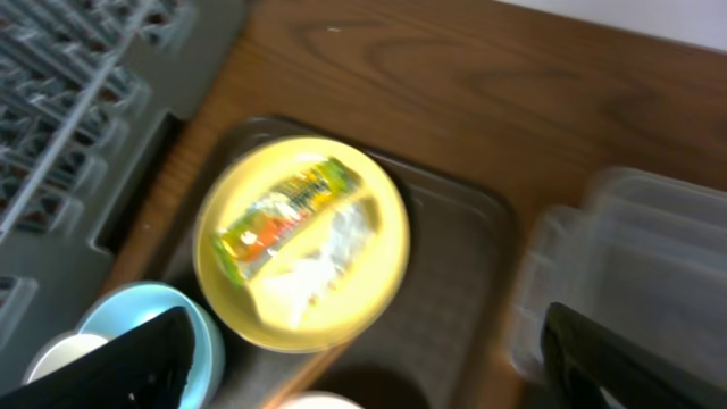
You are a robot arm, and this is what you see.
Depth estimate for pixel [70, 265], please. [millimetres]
The camera is 315 mm from pixel [70, 265].
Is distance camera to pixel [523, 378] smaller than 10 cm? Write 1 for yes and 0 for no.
0
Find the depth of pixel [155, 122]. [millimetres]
357 mm, roughly.
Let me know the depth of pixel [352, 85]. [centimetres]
38 cm or so.
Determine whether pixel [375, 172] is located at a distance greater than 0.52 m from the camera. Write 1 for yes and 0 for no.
0
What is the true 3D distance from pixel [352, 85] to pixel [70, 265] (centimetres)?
Around 31 cm.
